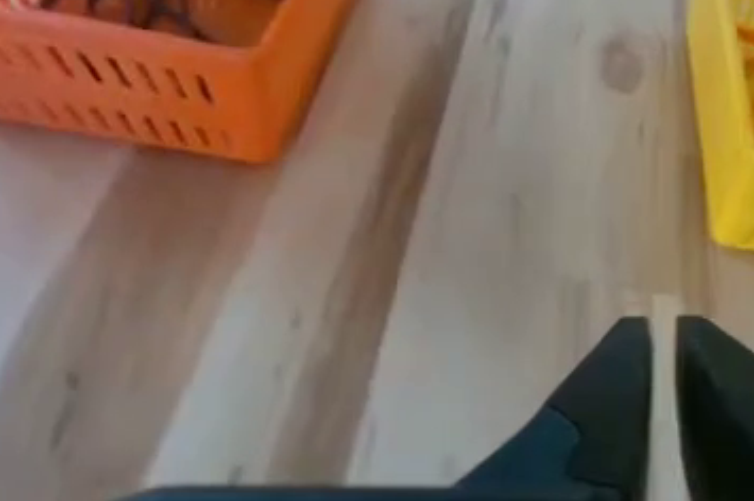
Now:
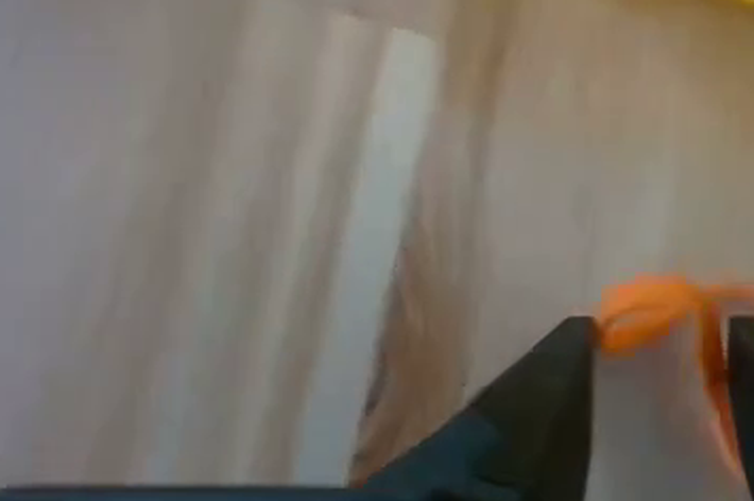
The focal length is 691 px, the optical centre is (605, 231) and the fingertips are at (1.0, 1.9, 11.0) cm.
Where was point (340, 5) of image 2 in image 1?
[626, 285]
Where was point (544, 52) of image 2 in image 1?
[730, 296]
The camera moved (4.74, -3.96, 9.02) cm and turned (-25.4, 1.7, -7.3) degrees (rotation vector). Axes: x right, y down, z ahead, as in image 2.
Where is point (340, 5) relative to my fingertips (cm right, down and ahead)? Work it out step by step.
Match in image 1: (626, 285)
Lens distortion: small
With the camera's turn undone = (626, 285) rotated by (25.4, -1.7, 7.3) degrees = (619, -31)
Disparity in x = 619 − 340 = 279 px
Pixels from centre = 619 − 605 = 14 px
Depth = (focal length × move right − pixels from centre × move ahead) / disparity = (691 × 4.74 − 14 × 9.02) / 279 = (3275.34 − 126.28) / 279 = 3149.06 / 279 = 11.3 cm
Right of the camera = (x − centre x) × depth / focal length = (340 − 605) × 11.3 / 691 = -4.3 cm
Down from the camera = (y − centre y) × depth / focal length = (5 − 231) × 11.3 / 691 = -3.7 cm
Offset = (right, down, depth) − fingertips = (-4.3, -3.7, 11.3) − (1.0, 1.9, 11.0) = (-5.3, -5.6, 0.3) cm
If I closed now, would that point be between the fingertips? no
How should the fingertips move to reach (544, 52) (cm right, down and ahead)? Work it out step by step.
Match in image 1: (730, 296)
Lens distortion: small
With the camera's turn undone = (730, 296) rotated by (25.4, -1.7, 7.3) degrees = (726, -4)
Disparity in x = 726 − 544 = 182 px
Pixels from centre = 726 − 605 = 121 px
Depth = (focal length × move right − pixels from centre × move ahead) / disparity = (691 × 4.74 − 121 × 9.02) / 182 = (3275.34 − 1091.42) / 182 = 2183.92 / 182 = 12.0 cm
Right of the camera = (x − centre x) × depth / focal length = (544 − 605) × 12.0 / 691 = -1.1 cm
Down from the camera = (y − centre y) × depth / focal length = (52 − 231) × 12.0 / 691 = -3.1 cm
Offset = (right, down, depth) − fingertips = (-1.1, -3.1, 12.0) − (1.0, 1.9, 11.0) = (-2.1, -5.0, 1.0) cm
If I closed now, would that point be between the fingertips? no
